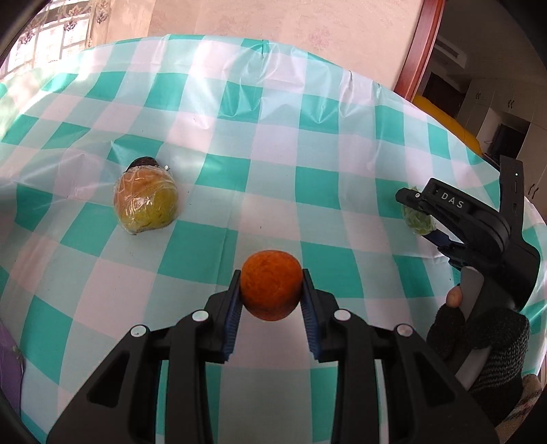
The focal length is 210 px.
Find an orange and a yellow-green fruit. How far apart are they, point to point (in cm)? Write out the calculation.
Orange: pixel (270, 284), depth ≈ 9.4 cm
Yellow-green fruit: pixel (145, 191), depth ≈ 14.2 cm
Gap in the image plane ≈ 11.2 cm
Depth gap = 14.2 - 9.4 = 4.8 cm
Straight-line distance = sqrt(gap in the image plane^2 + depth gap^2) = sqrt(11.2^2 + 4.8^2) = 12.2 cm
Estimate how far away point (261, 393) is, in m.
0.10
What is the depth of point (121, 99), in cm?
20.4
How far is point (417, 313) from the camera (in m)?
0.16
